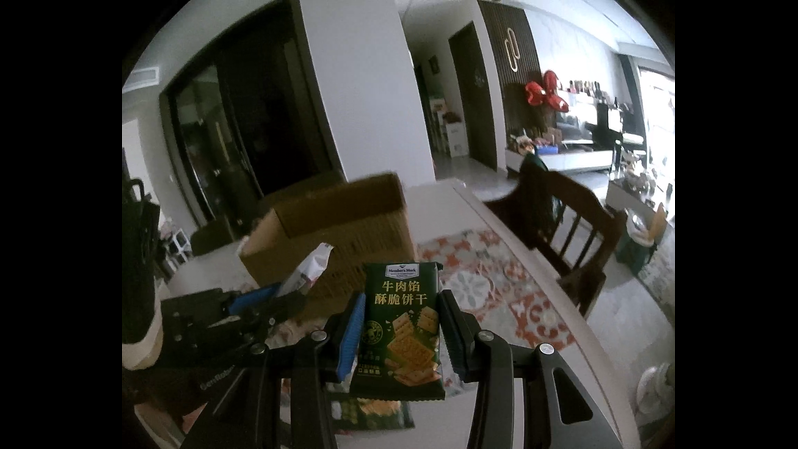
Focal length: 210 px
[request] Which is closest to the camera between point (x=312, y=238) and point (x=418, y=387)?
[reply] point (x=418, y=387)
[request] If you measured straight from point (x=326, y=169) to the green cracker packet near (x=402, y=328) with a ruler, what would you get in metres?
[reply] 1.517
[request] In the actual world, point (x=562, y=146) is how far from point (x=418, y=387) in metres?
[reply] 2.822
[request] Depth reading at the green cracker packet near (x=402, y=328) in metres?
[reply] 0.106
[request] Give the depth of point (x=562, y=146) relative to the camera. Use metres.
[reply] 1.827
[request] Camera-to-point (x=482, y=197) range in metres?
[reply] 2.041
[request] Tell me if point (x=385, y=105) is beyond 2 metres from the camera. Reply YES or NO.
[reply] NO
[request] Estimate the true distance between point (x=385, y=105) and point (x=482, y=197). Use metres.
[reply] 1.354
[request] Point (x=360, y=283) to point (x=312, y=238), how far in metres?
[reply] 0.085
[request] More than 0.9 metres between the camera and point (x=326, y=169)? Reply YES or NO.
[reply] YES
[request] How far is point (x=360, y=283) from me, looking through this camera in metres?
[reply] 0.260
